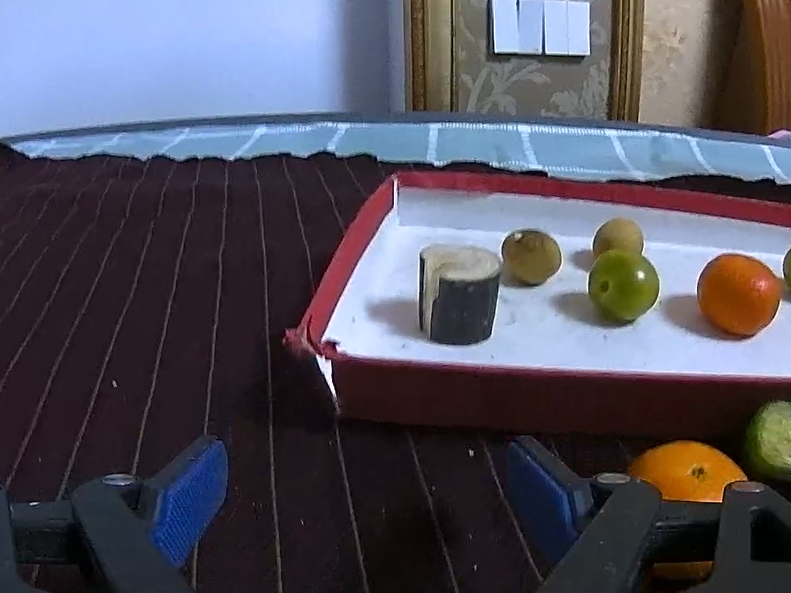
> For the quickest grab of the dark maroon cloth at [91, 314], should the gripper parked at the left or right edge of the picture be used?
Left
> Would light from a torch held at the dark cut cylinder at [457, 277] have to travel left or right across the picture to reach the orange at [737, 288]?
Right
> If I flick the dark maroon cloth at [91, 314] sideways toward whichever left-or-right border of the image is closest, does it go left or right?
Left
> In a left-right flipped copy of this picture, which side would the dark cut cylinder at [457, 277] be on relative to the orange at [737, 288], right or left?
Right
